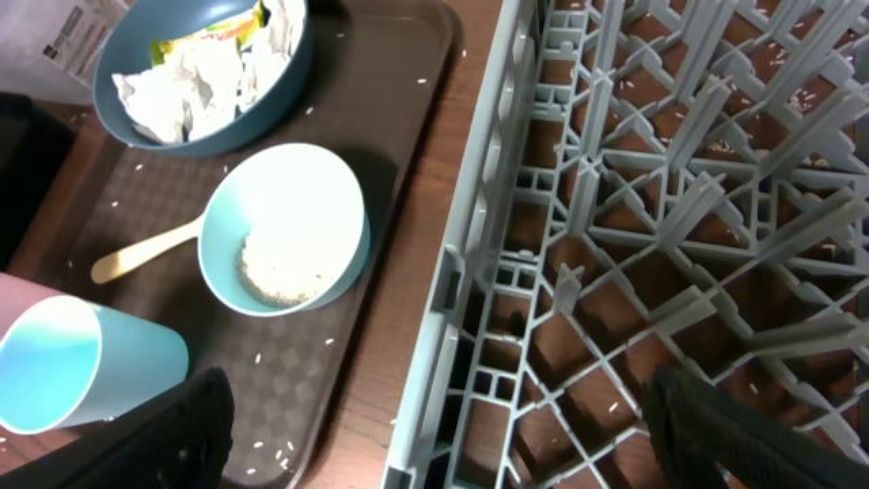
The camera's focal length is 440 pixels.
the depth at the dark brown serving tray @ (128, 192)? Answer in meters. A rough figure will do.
0.39
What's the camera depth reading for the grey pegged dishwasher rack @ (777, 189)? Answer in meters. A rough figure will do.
0.26
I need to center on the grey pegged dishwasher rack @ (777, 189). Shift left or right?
right
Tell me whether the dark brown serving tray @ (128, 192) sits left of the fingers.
yes
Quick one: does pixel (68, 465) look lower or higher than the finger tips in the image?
lower
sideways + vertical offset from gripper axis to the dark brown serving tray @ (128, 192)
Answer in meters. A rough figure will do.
left by 0.27 / down by 0.05
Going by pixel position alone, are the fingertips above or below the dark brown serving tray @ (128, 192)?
below
